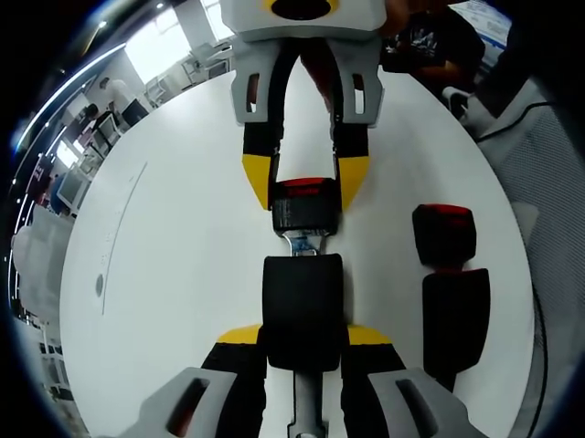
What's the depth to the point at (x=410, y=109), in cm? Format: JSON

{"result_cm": 21}

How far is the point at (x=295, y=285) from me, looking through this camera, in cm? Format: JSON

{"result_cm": 11}

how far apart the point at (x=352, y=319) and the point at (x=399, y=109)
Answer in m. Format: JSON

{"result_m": 0.28}

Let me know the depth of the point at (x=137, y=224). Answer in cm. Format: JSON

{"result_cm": 20}

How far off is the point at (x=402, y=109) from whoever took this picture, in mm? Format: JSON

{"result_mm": 212}

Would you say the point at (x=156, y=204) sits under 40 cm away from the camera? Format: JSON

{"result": true}

